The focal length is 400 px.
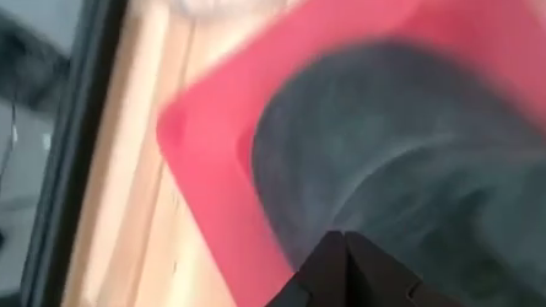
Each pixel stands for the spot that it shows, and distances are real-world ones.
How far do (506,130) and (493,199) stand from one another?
41 millimetres

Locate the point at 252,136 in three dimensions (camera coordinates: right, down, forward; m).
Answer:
(-0.014, -0.011, 0.282)

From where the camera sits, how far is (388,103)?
0.22m

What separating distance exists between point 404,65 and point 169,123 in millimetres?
168

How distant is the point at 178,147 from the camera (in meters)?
0.29

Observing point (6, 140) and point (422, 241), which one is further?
point (6, 140)

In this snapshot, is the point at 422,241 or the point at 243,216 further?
the point at 243,216

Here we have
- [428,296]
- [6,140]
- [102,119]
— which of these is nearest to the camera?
[428,296]

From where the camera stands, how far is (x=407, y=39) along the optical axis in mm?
251

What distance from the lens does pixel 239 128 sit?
11.46 inches

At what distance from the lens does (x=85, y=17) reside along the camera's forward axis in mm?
341

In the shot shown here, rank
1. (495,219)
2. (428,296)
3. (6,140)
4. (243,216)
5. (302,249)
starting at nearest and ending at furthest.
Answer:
1. (428,296)
2. (495,219)
3. (302,249)
4. (243,216)
5. (6,140)

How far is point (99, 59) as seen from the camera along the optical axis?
1.110 feet

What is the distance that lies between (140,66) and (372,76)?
19.8cm

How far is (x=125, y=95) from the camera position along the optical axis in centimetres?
33.8

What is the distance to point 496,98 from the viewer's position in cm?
21.3

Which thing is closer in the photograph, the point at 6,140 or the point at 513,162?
the point at 513,162

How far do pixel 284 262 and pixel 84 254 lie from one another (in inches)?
7.13

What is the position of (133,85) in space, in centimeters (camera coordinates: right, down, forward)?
(-11.2, -5.4, 33.6)

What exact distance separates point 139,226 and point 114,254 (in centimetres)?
3.3

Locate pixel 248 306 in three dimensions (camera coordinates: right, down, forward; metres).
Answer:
(-0.016, 0.102, 0.261)

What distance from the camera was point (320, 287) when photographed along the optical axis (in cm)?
7.0

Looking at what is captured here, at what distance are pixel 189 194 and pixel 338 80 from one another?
0.13 m
